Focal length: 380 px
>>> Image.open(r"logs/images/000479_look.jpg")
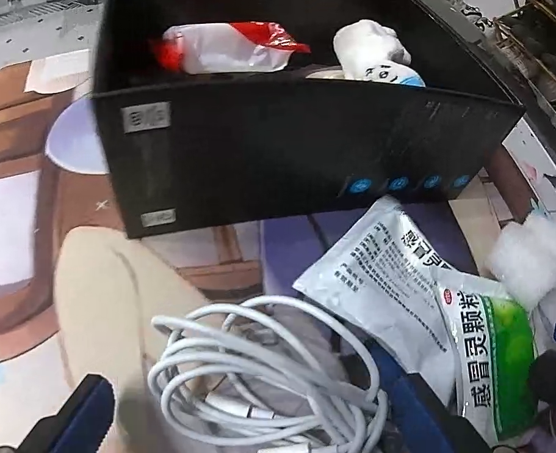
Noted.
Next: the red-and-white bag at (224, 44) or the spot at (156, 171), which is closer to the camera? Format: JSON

{"estimate": "spot at (156, 171)"}

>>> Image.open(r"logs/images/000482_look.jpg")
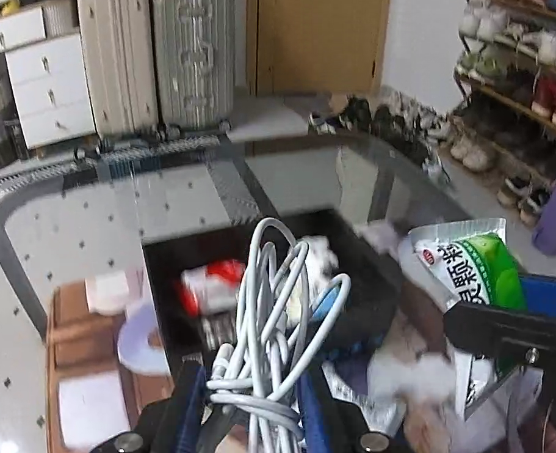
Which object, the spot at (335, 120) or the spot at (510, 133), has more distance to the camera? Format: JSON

{"estimate": "spot at (335, 120)"}

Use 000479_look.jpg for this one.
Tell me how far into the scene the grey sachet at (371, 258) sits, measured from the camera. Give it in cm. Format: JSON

{"estimate_cm": 15}

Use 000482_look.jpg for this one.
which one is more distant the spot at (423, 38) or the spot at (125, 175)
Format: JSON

{"estimate": "spot at (423, 38)"}

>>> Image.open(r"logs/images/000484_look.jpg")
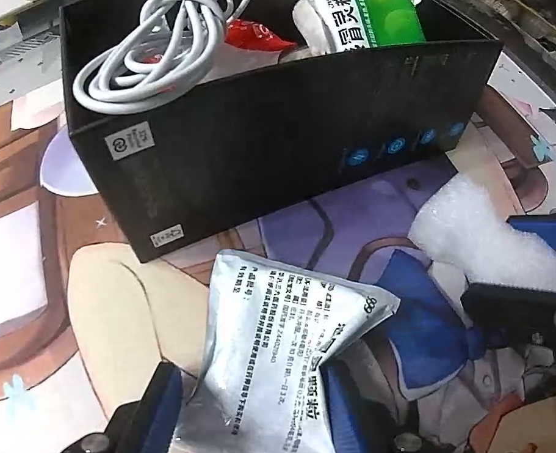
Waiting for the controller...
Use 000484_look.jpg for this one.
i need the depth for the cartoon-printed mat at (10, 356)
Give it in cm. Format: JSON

{"estimate_cm": 12}

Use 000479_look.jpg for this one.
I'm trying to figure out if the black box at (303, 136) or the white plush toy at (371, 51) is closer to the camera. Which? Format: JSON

{"estimate": "black box"}

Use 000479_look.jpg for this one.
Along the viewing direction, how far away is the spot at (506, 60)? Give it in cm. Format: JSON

{"estimate_cm": 38}

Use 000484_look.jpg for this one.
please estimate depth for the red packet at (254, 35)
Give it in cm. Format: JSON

{"estimate_cm": 16}

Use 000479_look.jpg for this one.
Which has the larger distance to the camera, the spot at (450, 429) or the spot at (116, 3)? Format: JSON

{"estimate": "spot at (116, 3)"}

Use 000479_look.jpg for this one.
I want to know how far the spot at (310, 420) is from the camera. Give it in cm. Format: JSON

{"estimate_cm": 11}

